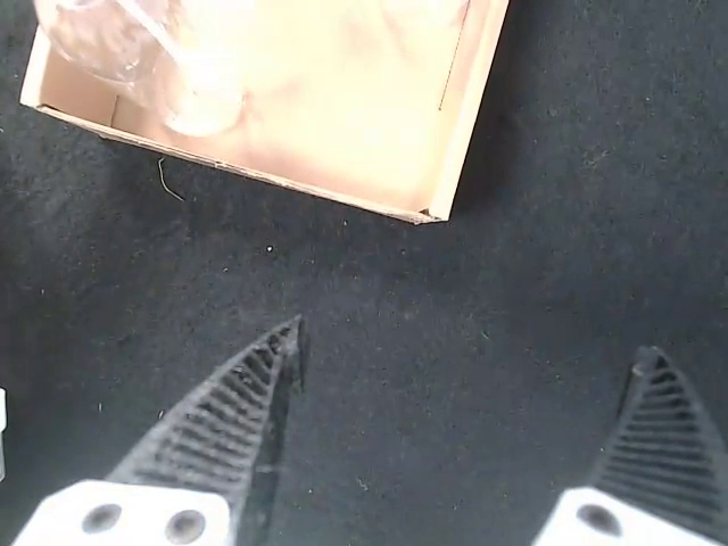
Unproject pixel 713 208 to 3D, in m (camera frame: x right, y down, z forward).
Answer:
(0.163, -0.027, 0.237)

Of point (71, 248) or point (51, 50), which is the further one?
point (71, 248)

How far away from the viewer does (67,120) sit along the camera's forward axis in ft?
0.617

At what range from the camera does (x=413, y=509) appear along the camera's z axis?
243 mm

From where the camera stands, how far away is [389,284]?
0.780 ft

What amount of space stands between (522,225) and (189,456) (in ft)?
0.624

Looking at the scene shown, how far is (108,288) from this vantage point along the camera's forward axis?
23.8 cm

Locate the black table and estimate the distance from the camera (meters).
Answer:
(375, 295), 0.238 meters

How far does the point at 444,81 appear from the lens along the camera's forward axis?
9.15 inches

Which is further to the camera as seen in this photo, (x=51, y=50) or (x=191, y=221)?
(x=191, y=221)

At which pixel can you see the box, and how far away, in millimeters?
(341,102), 233 millimeters

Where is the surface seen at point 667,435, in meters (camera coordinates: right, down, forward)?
(0.052, 0.028, 0.087)

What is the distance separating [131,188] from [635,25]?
23.9 centimetres

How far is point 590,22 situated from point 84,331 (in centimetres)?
26.9

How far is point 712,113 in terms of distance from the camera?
23.5 centimetres

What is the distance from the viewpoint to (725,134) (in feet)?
0.771

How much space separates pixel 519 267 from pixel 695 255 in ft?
0.266

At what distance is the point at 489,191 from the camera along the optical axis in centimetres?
23.6
